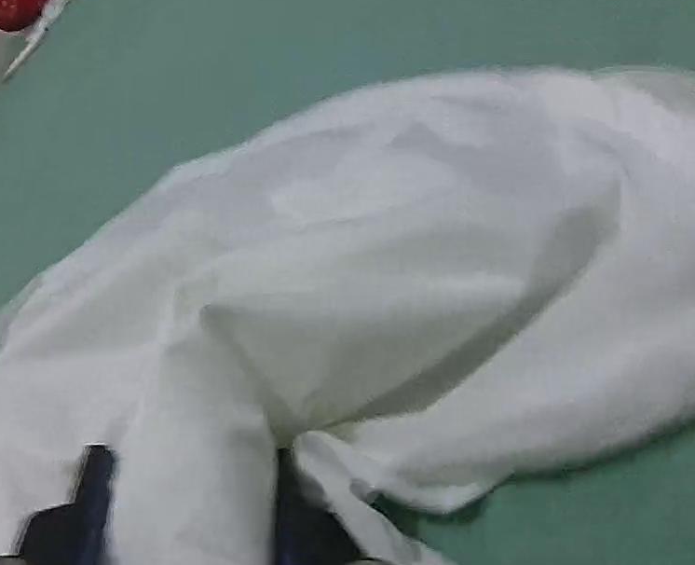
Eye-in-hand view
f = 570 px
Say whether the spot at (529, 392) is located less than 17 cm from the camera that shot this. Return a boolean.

true

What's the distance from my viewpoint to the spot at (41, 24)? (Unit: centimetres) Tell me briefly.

The spot at (41, 24) is at a depth of 110.3 cm.

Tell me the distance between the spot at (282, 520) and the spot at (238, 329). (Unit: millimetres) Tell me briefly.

The spot at (282, 520) and the spot at (238, 329) sit about 43 mm from each other.

